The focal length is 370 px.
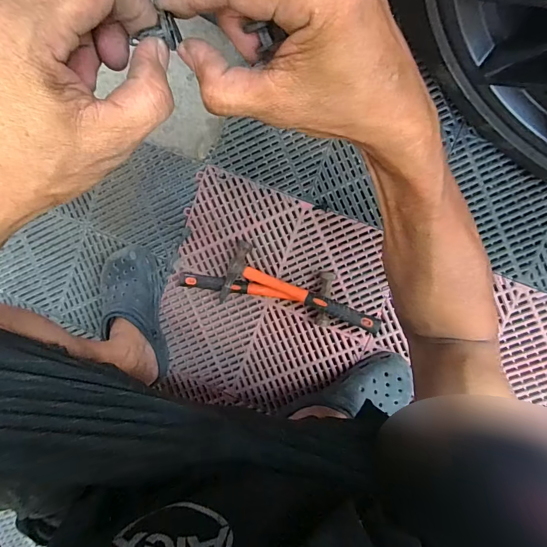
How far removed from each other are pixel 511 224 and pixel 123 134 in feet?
2.168

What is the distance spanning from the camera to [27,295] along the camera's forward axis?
2.548ft

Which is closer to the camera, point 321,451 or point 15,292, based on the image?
point 321,451

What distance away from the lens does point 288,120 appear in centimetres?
19.8

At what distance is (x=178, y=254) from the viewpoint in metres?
0.713

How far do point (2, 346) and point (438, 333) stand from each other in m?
0.384

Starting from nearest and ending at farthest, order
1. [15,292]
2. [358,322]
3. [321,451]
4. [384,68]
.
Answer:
[384,68] < [321,451] < [358,322] < [15,292]

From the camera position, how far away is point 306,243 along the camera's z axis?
2.240 feet

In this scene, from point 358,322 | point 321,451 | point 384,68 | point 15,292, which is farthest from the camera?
point 15,292

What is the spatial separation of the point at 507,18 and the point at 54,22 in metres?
0.551

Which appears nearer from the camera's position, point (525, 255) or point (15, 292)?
point (525, 255)

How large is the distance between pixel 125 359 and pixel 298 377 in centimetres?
31.2

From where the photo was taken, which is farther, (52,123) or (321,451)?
(321,451)

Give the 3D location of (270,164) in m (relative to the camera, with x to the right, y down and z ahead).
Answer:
(-0.006, -0.200, 0.677)

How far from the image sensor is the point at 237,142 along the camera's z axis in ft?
2.249

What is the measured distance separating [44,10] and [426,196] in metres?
0.219

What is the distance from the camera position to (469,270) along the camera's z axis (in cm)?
28.4

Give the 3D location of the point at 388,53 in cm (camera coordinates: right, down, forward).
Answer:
(5.7, -10.8, 18.1)

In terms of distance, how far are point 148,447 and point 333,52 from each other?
0.345 meters

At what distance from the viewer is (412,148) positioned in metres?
0.214

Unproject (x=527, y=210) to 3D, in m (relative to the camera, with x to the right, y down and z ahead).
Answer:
(0.432, -0.107, 0.628)

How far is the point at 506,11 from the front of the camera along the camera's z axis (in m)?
0.463

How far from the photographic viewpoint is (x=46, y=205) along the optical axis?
184mm
